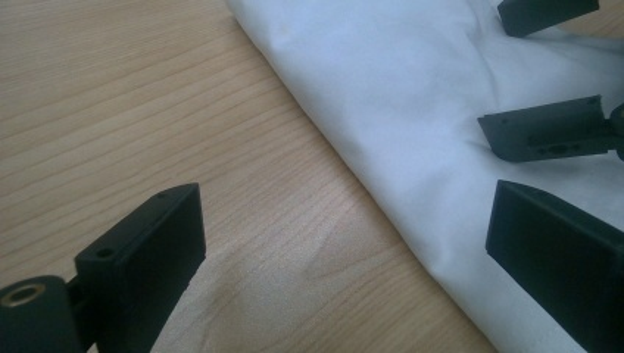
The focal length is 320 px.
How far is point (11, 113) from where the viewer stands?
0.472 ft

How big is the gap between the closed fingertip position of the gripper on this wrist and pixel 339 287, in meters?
0.035

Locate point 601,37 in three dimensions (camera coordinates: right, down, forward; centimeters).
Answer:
(18.1, -8.8, 20.0)

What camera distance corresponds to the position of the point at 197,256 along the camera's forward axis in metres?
0.090

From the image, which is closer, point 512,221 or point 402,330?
point 512,221

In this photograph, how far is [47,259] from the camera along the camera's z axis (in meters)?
0.116

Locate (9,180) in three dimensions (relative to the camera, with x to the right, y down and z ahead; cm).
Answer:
(-12.4, 0.1, 12.9)

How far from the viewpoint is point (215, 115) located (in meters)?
0.152

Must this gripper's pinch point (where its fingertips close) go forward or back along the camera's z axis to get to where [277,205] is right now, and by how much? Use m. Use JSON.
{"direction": "forward", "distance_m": 0.020}

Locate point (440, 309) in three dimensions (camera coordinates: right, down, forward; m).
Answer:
(0.048, 0.050, 0.119)

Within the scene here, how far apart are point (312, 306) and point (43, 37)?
0.193 metres

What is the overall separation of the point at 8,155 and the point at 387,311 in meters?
0.168

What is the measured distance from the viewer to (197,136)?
14.6 centimetres

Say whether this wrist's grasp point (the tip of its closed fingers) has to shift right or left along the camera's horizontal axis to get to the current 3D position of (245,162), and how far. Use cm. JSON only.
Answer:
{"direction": "left", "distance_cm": 3.9}

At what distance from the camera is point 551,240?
0.068 metres

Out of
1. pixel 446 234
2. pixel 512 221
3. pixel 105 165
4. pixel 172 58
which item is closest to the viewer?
pixel 512 221

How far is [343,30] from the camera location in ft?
0.482

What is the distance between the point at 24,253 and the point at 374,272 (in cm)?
13.0

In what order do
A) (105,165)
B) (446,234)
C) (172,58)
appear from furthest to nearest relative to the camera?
1. (172,58)
2. (105,165)
3. (446,234)

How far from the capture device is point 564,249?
0.214ft

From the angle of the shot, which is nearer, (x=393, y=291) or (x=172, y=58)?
(x=393, y=291)

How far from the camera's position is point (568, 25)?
7.99 inches

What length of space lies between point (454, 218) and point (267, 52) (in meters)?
0.112

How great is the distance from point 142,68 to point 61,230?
0.087 meters

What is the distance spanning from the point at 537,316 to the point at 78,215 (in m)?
0.164

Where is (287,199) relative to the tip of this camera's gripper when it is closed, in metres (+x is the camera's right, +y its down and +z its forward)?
(-0.020, 0.002, 0.021)

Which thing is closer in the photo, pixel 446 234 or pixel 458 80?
pixel 446 234
